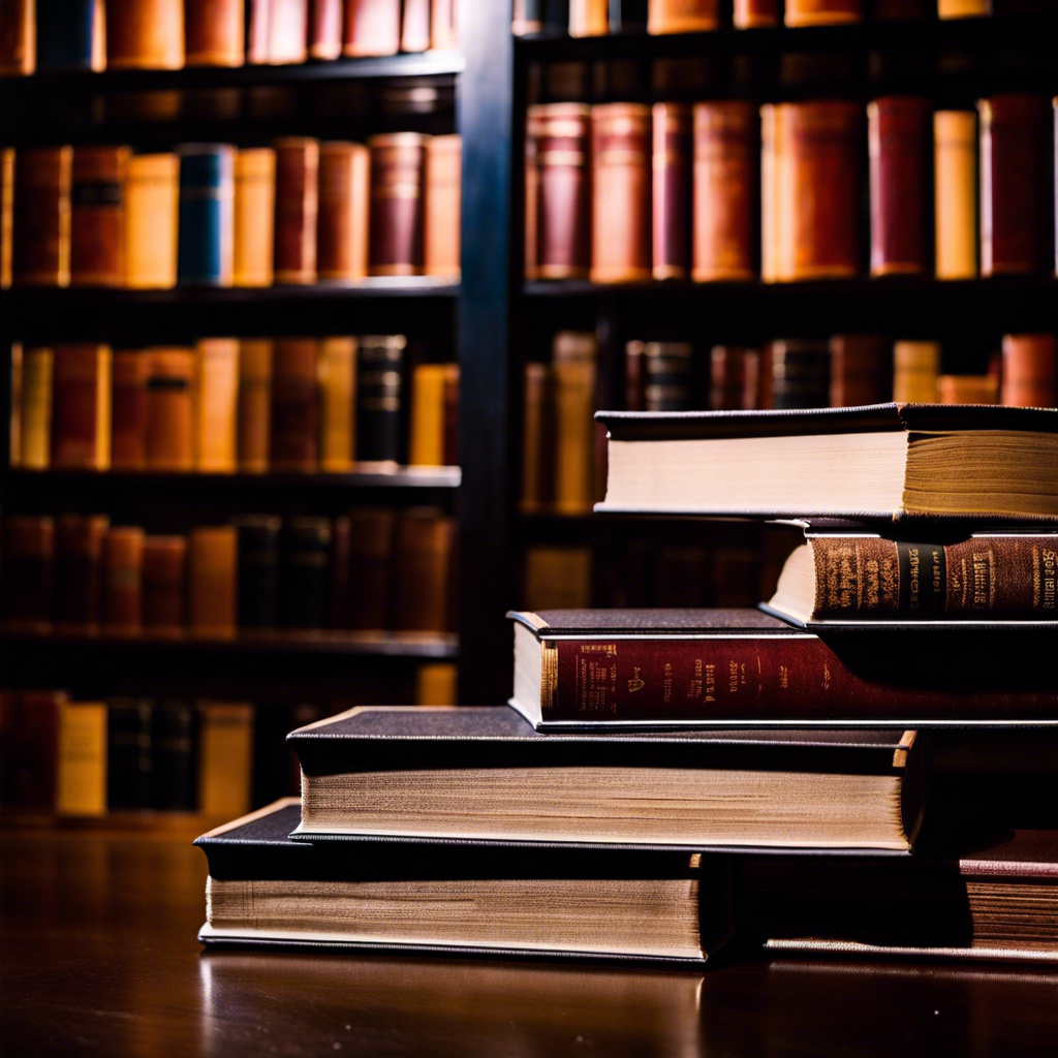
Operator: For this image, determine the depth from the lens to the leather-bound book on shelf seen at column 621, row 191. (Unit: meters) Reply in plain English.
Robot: That's 2.50 m.
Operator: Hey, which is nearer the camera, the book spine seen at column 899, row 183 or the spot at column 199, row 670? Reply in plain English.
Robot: The book spine seen at column 899, row 183 is closer.
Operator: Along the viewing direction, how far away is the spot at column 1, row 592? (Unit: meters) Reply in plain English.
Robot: It's roughly 2.69 m from the lens.
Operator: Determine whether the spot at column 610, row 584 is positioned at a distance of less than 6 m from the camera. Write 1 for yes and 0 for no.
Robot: 1
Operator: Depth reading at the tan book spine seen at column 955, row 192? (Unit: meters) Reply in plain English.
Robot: 2.44 m or so.
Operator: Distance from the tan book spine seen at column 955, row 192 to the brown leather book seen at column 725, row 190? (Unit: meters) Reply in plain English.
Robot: My estimate is 0.31 m.
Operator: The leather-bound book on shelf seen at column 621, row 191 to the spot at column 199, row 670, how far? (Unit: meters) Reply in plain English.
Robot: Around 1.06 m, point to point.
